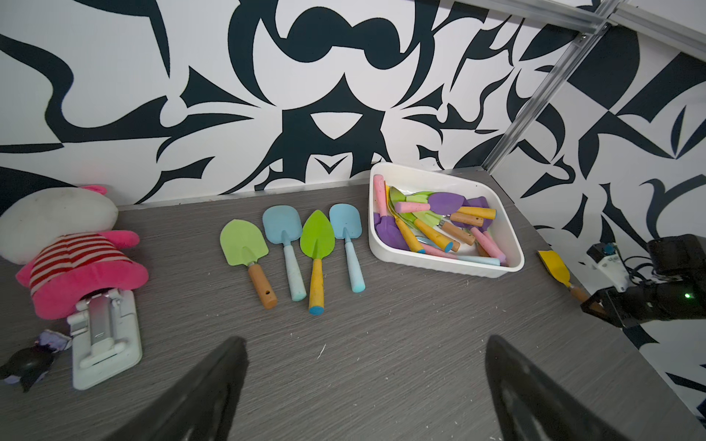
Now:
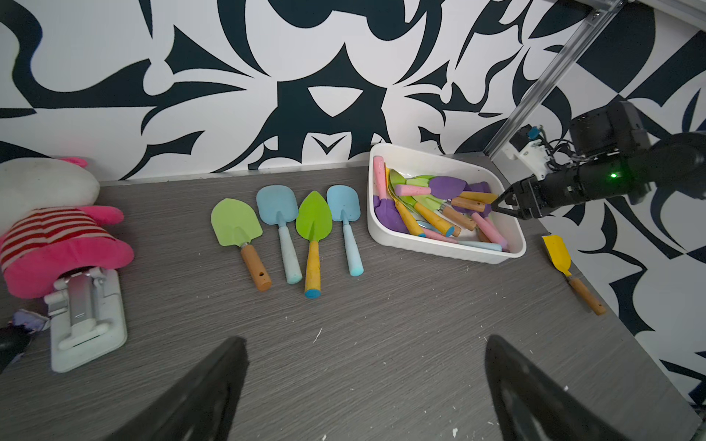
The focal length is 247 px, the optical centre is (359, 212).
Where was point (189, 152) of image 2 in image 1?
[199, 177]
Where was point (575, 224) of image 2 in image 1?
[574, 236]
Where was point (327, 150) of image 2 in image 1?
[329, 170]
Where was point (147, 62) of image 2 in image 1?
[164, 98]
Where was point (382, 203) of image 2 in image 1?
[383, 220]
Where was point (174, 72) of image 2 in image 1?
[188, 106]
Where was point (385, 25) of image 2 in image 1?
[382, 56]
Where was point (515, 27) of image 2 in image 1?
[505, 51]
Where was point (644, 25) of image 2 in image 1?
[629, 47]
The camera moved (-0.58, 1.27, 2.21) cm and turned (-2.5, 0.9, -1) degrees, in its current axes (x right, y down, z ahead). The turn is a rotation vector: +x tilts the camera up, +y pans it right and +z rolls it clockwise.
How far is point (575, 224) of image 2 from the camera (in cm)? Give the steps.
In image 1: (574, 236)
Lens distortion: small
Without the rotation = (574, 236) rotated by (2.5, -0.9, 1) degrees = (566, 229)
Shift in x = 566 - 575 = -9 px, too small to triangulate
Depth by eye: about 69.3 cm
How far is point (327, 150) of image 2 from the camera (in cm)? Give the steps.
In image 1: (329, 170)
Lens distortion: small
Without the rotation = (329, 170) rotated by (2.5, -0.9, 1) degrees = (326, 158)
Shift in y = 158 - 150 = 8 px, too small to triangulate
Depth by eye: about 61.0 cm
